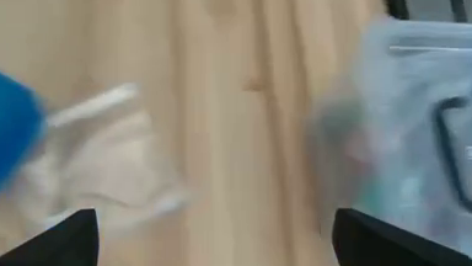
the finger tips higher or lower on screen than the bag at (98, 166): Lower.
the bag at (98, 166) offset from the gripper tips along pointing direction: 12 in.
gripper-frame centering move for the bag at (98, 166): 4 in to the left, 4 in down.
